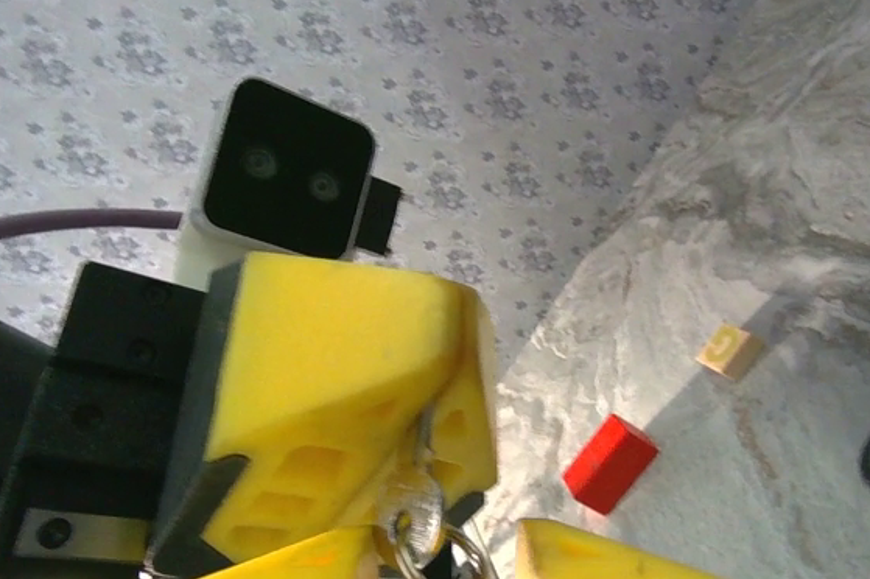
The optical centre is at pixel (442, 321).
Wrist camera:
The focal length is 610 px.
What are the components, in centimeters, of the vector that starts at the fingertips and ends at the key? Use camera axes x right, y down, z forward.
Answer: (-0.3, -1.4, -0.3)
